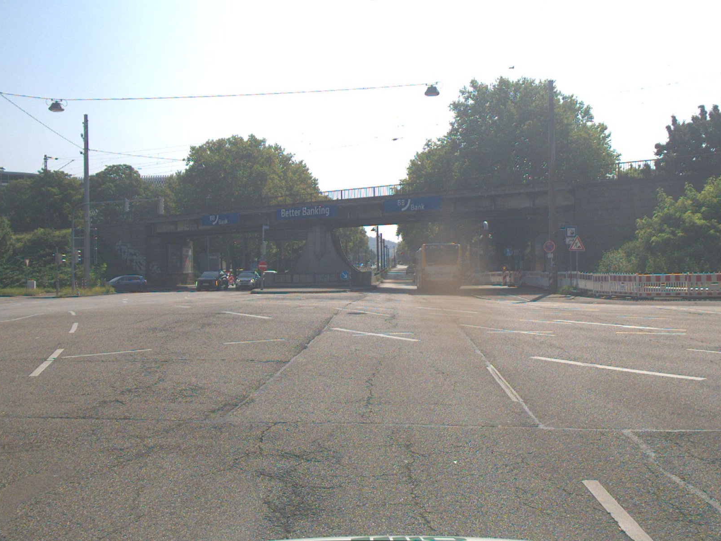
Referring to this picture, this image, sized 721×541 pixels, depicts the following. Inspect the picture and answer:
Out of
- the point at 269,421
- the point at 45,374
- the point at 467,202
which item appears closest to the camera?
the point at 269,421

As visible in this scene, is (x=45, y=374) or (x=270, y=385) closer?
(x=270, y=385)

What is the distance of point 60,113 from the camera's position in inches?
1173

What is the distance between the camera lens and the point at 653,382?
954 centimetres

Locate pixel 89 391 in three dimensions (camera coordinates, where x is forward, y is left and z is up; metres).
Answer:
(8.90, 3.29, -1.41)

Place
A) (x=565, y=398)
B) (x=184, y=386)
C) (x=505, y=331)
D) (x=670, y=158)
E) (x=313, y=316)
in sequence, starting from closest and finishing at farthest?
(x=565, y=398) < (x=184, y=386) < (x=505, y=331) < (x=313, y=316) < (x=670, y=158)

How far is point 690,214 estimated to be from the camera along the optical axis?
34849 mm

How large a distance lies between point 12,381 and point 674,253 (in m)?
31.9

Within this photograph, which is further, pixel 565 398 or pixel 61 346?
pixel 61 346

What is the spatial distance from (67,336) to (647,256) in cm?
2918

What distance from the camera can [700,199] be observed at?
3735 centimetres

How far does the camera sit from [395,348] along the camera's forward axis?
13102mm

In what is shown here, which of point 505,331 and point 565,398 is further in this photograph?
point 505,331

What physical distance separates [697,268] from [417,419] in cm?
2948

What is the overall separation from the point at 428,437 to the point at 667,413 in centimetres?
281

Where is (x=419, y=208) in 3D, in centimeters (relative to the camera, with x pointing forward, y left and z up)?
(5248, -428, 424)

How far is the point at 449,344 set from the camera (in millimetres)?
13654

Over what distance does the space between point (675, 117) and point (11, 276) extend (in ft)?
204

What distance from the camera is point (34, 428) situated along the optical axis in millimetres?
7011

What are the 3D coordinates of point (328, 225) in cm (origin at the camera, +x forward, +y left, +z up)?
(6448, 285, 380)

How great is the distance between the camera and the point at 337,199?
5872 cm

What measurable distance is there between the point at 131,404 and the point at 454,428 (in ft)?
12.0

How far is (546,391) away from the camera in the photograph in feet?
29.0
